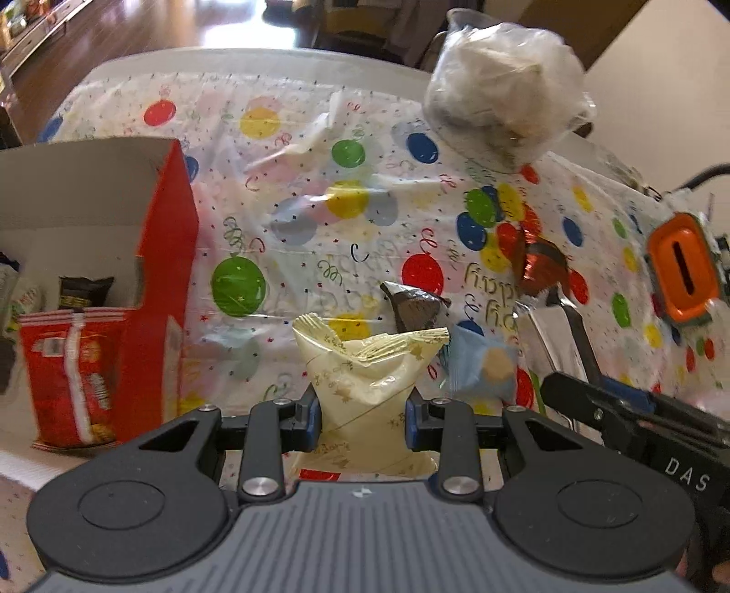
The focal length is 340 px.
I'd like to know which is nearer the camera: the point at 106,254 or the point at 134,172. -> the point at 134,172
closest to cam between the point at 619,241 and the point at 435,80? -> the point at 435,80
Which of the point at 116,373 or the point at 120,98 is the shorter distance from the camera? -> the point at 116,373
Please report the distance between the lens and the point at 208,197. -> 28.4 cm
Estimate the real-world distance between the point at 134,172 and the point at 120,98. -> 24.2 cm
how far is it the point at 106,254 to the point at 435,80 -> 42.9 cm
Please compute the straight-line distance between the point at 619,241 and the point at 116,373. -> 69.3 cm
